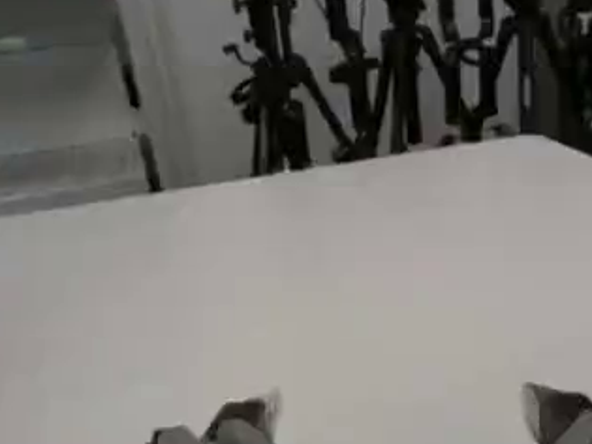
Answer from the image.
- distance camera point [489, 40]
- 142.0 cm
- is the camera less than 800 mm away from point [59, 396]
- yes
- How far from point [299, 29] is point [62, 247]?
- 116.6 cm
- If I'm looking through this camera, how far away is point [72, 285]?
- 50.3 cm
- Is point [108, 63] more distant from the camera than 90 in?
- no
